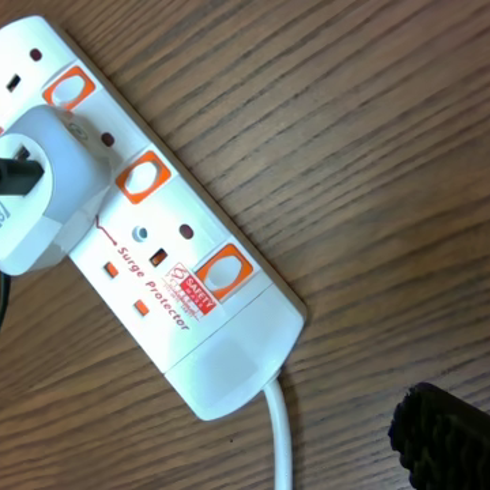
The gap between the jaw tips and the white switch seen at 222,274 is about 10 centimeters.
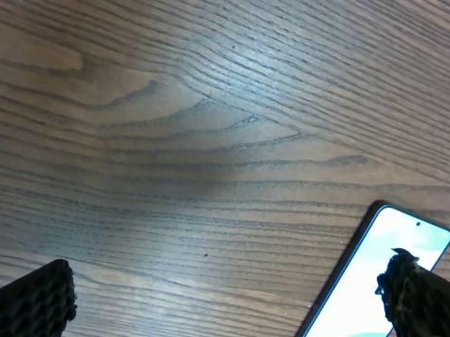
The gap between the jaw tips and the phone seen at 347,315 is about 20 centimeters.
